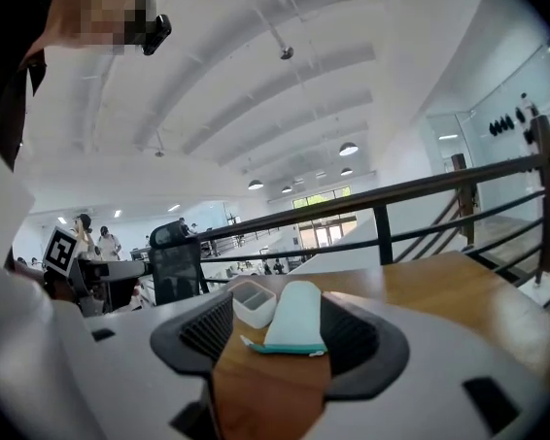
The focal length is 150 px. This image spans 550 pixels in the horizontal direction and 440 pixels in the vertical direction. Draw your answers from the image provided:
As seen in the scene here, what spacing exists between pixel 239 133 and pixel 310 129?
2231mm

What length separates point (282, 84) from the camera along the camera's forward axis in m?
2.460

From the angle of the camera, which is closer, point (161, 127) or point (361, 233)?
point (361, 233)

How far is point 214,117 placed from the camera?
3057mm

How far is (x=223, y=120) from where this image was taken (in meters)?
3.198

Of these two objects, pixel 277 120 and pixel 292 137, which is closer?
pixel 277 120

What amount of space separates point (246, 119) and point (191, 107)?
143.8 cm

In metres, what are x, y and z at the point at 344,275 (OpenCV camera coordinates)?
(0.259, 0.207, 0.498)

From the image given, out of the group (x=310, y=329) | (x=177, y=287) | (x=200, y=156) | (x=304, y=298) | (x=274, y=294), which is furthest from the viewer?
(x=200, y=156)

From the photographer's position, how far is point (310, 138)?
468.1 centimetres

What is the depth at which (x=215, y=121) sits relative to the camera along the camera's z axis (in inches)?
127.36

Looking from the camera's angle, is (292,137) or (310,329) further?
(292,137)

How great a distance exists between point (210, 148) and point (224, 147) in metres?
0.486

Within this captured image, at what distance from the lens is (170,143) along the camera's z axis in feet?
10.915

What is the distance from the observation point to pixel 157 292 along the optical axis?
87.3 cm

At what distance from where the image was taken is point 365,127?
410.5 cm

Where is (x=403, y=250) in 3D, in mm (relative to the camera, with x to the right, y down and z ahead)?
(1825, 431, 1667)

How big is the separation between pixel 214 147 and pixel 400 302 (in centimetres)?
523.3

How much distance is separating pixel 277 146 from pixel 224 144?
1813 millimetres

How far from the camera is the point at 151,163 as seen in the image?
3263 millimetres

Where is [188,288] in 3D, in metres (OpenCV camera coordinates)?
(-0.590, 0.471, 0.858)

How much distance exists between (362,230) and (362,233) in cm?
4.1

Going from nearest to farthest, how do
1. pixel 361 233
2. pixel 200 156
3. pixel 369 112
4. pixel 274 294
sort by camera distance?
1. pixel 274 294
2. pixel 361 233
3. pixel 369 112
4. pixel 200 156
